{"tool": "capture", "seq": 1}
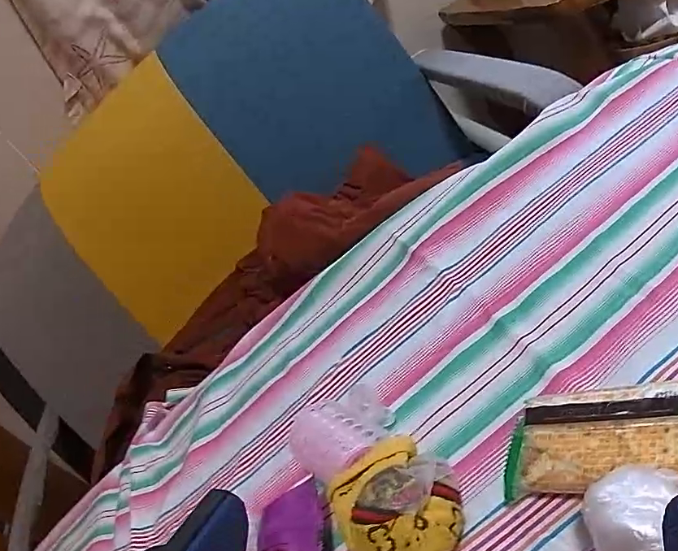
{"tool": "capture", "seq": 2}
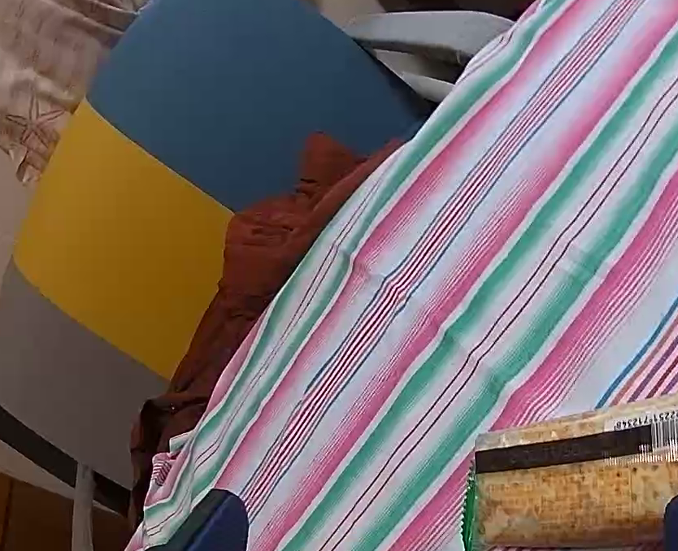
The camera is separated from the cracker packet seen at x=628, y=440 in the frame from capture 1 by 173 millimetres.
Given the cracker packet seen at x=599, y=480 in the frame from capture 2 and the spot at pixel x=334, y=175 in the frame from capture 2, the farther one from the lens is the spot at pixel x=334, y=175 in the frame from capture 2.
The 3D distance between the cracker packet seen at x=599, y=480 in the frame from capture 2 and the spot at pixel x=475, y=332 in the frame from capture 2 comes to 117 millimetres.
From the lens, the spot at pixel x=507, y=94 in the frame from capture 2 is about 337 millimetres away.
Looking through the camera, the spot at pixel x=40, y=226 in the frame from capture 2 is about 911 millimetres away.
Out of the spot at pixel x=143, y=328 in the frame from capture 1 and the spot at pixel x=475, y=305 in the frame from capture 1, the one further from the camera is the spot at pixel x=143, y=328 in the frame from capture 1.
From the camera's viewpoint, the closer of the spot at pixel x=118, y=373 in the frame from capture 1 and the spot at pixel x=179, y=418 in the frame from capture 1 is the spot at pixel x=179, y=418 in the frame from capture 1.
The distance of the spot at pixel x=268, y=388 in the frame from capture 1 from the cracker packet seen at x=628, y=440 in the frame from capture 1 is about 296 millimetres.
